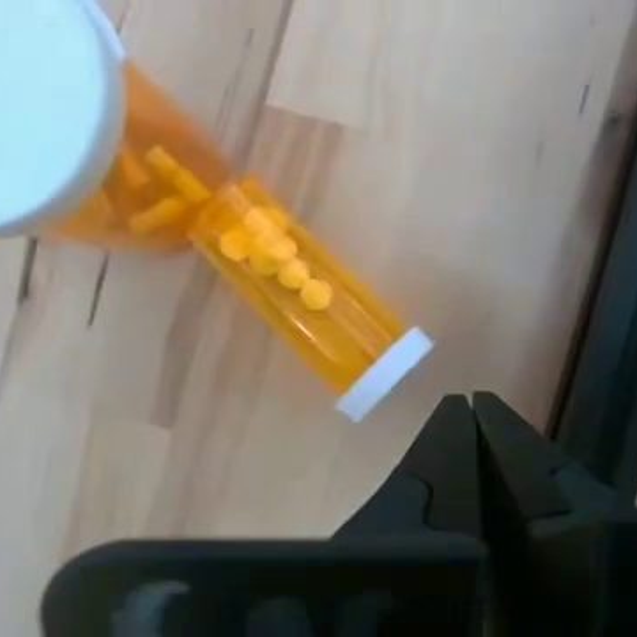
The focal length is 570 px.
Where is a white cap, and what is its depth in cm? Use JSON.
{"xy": [413, 345], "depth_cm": 12.9}
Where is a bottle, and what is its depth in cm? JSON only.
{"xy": [11, 133], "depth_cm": 8.7}
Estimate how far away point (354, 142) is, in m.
0.153
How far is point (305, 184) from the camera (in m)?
0.153
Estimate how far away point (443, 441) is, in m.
0.083
